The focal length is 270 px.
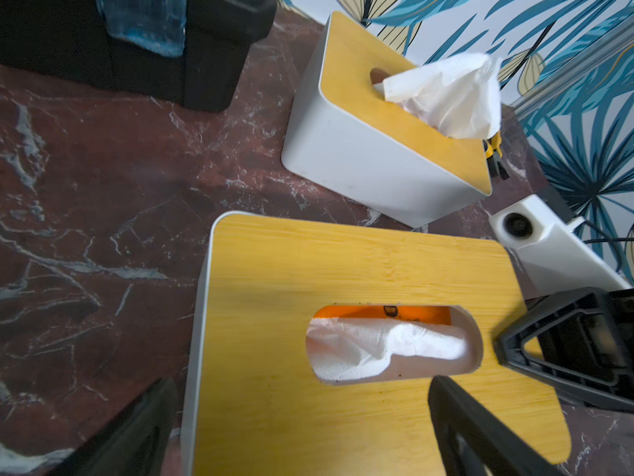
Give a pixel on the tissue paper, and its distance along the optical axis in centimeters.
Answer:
(383, 346), 14.7 centimeters

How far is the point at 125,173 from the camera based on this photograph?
20.7 cm

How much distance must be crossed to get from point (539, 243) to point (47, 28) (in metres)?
0.383

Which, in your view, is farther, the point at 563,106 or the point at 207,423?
the point at 563,106

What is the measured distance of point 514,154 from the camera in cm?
61.3

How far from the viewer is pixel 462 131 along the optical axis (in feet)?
0.880

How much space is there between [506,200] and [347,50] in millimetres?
432

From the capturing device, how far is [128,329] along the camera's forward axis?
17.6 cm

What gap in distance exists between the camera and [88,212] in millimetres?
186

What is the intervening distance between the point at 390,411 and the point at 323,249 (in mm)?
83

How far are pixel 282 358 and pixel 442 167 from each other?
0.731ft

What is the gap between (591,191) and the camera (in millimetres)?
646

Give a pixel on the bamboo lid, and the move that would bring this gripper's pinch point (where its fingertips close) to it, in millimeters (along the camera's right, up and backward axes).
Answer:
(333,268), offset (15, 34, -55)

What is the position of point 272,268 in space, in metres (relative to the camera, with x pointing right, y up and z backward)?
(-0.024, -0.015, -0.137)

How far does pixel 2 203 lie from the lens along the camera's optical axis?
0.539 feet

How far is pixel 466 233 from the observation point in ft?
1.369

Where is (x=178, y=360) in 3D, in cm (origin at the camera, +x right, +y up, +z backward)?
(-10.0, -8.2, -18.4)

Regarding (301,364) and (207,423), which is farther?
(301,364)

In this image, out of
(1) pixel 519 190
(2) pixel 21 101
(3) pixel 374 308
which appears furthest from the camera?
(1) pixel 519 190
